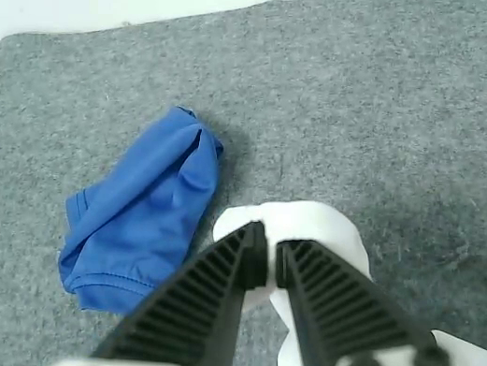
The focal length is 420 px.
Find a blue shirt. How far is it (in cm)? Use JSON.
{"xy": [138, 211], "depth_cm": 32.8}
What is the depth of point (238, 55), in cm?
45.1
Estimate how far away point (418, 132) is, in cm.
36.5
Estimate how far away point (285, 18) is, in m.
0.468
